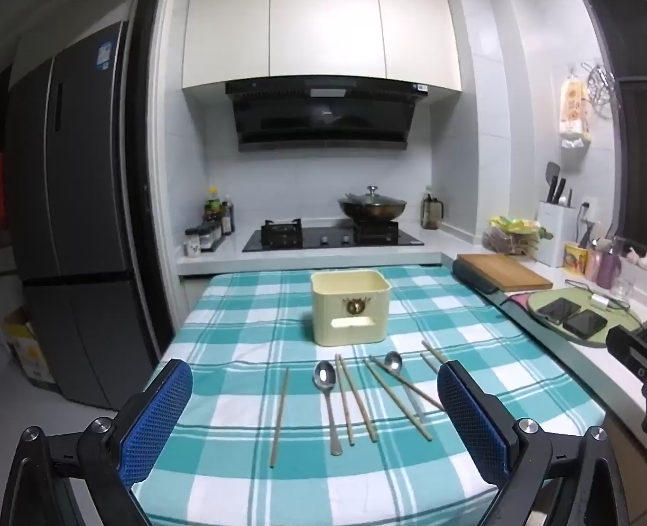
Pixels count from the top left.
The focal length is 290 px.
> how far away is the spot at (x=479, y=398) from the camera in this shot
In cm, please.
7.9 cm
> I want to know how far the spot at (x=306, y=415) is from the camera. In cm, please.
41.8 cm
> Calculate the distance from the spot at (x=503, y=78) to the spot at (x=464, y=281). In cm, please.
99.7 cm
